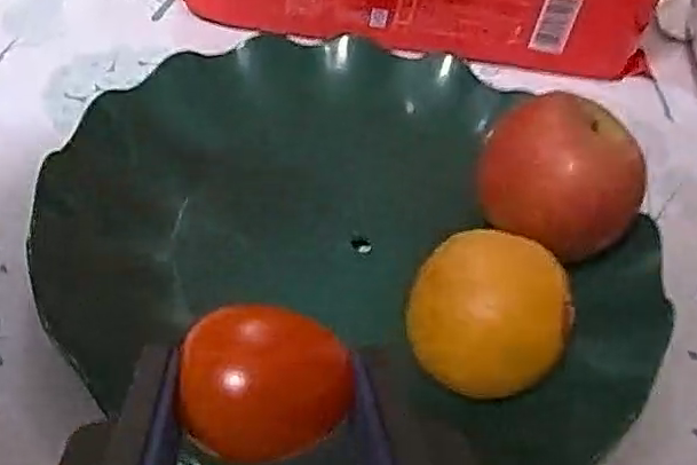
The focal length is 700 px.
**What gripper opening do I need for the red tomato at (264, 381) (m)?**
0.029

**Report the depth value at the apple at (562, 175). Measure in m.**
0.236

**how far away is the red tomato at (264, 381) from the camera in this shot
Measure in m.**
0.106

